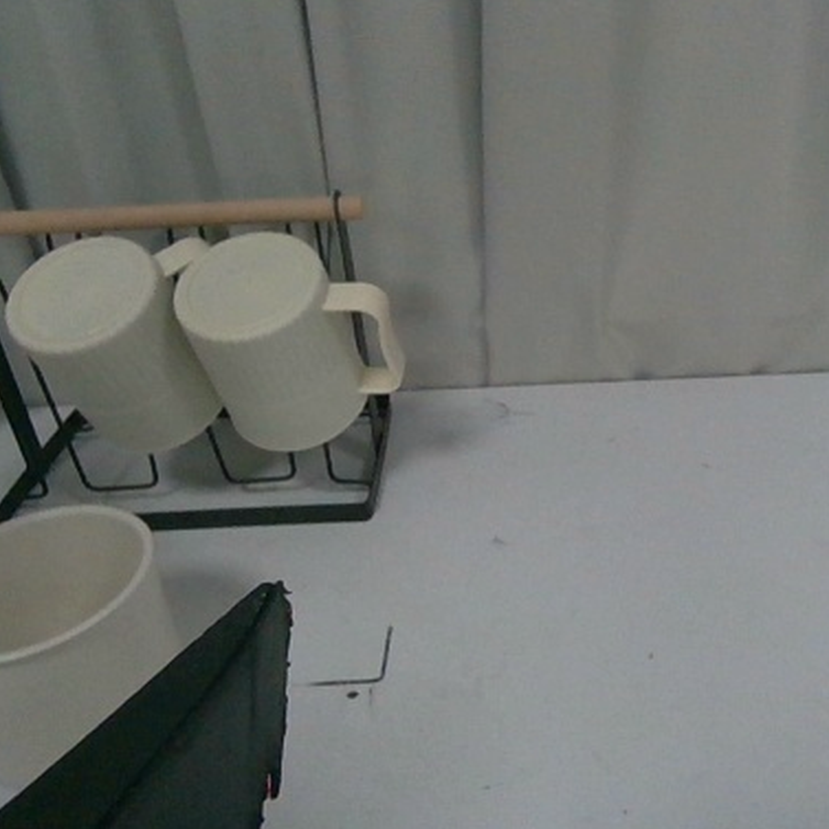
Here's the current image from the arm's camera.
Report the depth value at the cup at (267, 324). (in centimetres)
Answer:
42.5
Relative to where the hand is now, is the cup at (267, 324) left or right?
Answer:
left
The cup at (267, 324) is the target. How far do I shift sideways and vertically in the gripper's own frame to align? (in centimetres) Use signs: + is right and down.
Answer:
(-14.2, 11.5)
